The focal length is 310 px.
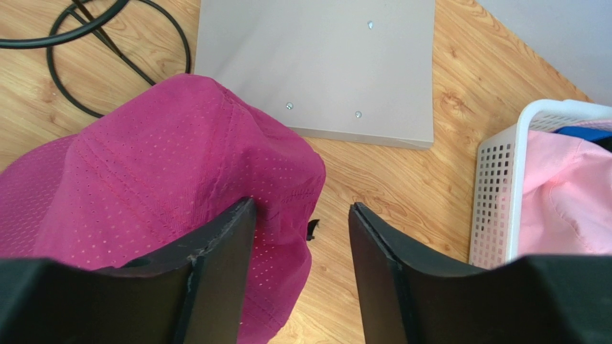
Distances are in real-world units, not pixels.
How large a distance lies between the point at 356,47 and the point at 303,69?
8.0cm

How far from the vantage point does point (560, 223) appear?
0.313m

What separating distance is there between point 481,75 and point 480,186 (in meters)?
0.166

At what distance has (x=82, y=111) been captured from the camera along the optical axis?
0.333m

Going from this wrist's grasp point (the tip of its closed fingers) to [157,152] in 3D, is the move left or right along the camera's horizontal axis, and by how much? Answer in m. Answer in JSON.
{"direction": "left", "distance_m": 0.071}

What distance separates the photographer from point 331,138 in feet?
1.287

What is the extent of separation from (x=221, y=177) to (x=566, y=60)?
561 mm

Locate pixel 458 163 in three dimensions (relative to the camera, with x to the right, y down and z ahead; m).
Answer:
(0.224, -0.010, 0.439)

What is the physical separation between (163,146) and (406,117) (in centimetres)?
32.7

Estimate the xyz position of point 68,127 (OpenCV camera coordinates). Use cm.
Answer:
(-25.2, -4.7, 33.0)

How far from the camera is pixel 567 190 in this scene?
0.328 meters

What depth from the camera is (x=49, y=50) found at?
0.323 meters

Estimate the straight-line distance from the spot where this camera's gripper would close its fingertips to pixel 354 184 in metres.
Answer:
0.263

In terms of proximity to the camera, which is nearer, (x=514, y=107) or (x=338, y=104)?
(x=338, y=104)

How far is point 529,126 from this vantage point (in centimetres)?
37.3

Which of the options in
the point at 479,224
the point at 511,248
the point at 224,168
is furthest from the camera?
the point at 479,224

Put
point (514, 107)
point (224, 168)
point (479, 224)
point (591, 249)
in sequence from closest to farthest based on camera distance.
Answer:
point (224, 168) → point (591, 249) → point (479, 224) → point (514, 107)

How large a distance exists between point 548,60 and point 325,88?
0.373 m

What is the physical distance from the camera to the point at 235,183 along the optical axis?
0.151 meters

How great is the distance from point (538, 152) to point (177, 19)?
436mm

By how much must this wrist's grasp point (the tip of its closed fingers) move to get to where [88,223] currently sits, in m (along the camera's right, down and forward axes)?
(-0.104, 0.009, 0.000)

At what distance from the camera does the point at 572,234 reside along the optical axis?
0.298 meters

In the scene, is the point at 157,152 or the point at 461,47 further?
the point at 461,47

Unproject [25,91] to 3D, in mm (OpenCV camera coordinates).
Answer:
(-291, -83, 321)

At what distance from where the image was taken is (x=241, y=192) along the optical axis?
0.152 m

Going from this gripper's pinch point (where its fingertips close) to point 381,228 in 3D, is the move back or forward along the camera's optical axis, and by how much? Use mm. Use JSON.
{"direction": "back", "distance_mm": 46}

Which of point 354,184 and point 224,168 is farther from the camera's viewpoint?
point 354,184
